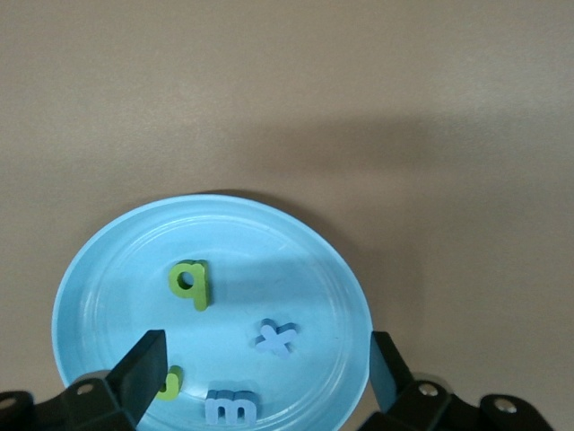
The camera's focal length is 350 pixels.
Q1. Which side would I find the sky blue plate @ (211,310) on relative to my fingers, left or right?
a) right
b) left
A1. b

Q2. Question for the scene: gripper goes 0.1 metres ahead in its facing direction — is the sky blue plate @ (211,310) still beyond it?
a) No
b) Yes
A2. a

